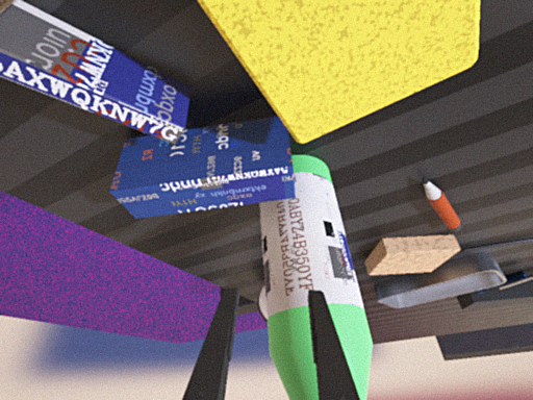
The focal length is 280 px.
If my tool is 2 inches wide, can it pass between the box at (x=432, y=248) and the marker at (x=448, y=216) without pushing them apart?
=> no
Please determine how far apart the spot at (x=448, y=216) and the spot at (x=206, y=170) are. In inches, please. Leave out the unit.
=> 8
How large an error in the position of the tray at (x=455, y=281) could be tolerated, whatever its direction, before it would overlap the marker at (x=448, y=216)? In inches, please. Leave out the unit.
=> 4
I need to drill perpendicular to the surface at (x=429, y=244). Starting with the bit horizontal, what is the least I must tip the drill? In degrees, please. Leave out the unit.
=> 0
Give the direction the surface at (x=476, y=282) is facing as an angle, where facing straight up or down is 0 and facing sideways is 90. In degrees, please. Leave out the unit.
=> 90
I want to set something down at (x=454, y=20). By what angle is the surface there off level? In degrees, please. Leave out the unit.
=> 0
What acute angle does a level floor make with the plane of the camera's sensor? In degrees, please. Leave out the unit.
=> 55
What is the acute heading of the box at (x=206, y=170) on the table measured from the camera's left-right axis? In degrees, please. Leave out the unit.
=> 7
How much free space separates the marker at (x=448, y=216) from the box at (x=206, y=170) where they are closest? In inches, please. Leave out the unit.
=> 4
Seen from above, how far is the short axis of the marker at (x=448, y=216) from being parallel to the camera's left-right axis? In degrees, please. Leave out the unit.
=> 38
